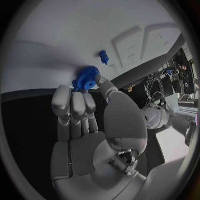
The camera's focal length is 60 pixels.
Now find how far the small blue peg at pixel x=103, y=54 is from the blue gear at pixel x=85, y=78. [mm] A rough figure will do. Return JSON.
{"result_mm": 56}
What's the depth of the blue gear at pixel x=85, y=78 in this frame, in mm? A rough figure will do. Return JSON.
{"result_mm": 118}
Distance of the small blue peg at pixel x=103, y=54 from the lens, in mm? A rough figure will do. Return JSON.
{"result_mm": 83}
